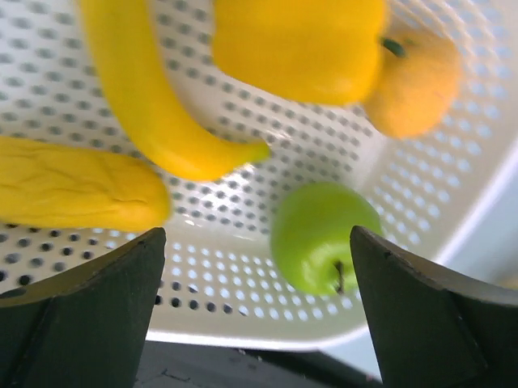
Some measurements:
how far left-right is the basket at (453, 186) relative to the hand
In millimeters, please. right by 130
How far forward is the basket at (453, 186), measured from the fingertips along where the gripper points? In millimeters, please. 53
